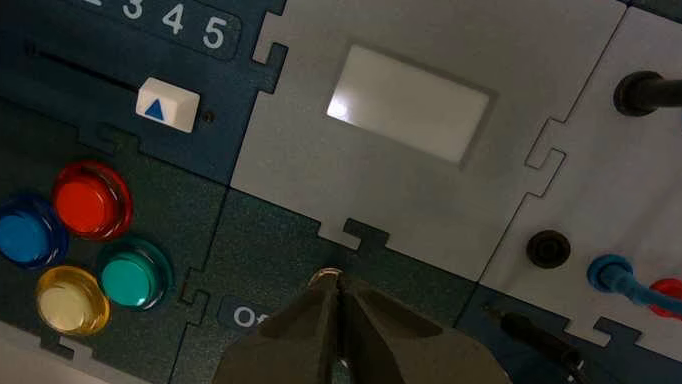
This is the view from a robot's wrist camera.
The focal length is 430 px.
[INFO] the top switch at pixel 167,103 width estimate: 0.02 metres
